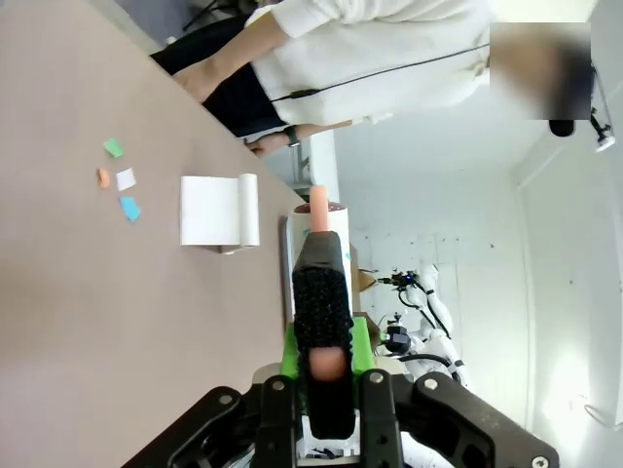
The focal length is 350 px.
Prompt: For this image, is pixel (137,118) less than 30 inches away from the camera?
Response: yes

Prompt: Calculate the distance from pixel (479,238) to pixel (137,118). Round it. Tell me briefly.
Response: Looks like 168 inches.

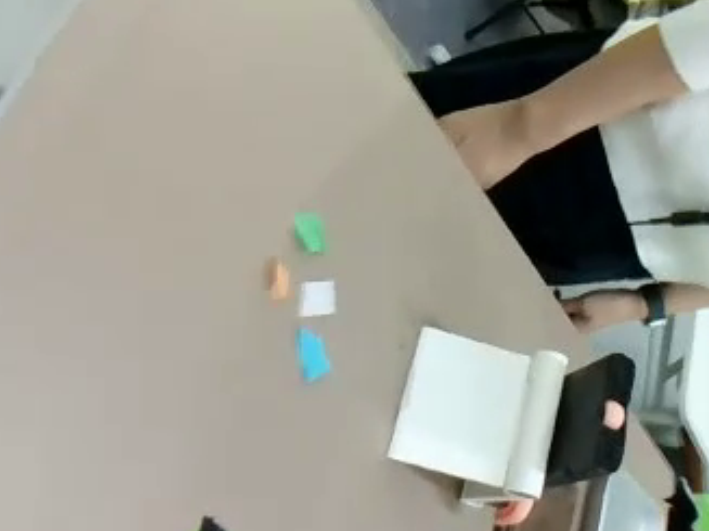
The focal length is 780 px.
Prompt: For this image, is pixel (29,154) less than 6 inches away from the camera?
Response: no

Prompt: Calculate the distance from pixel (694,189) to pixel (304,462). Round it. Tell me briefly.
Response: Looks like 20 inches.

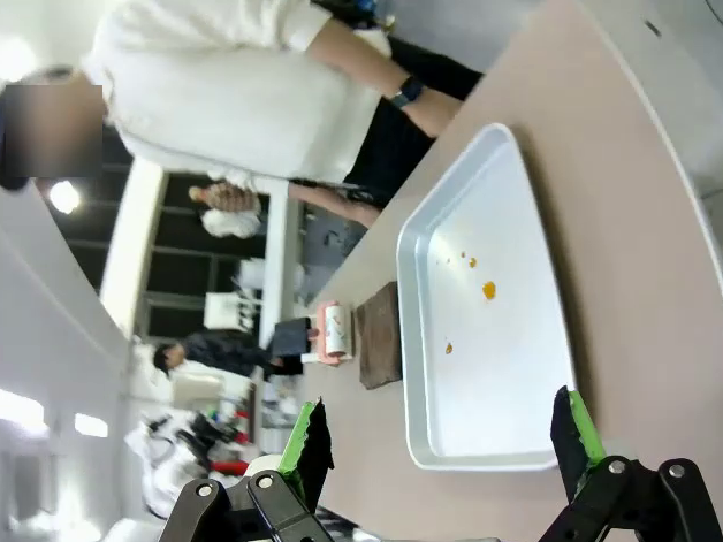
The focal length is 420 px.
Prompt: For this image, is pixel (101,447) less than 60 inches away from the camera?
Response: no

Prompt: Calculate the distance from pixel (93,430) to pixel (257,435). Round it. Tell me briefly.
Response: Looks like 108 inches.

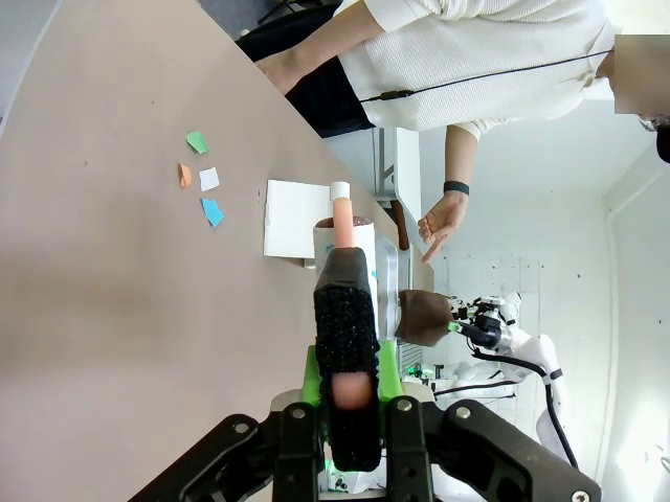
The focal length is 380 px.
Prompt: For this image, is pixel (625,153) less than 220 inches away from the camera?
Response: yes

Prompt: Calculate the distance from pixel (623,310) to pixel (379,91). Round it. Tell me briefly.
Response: Looks like 151 inches.

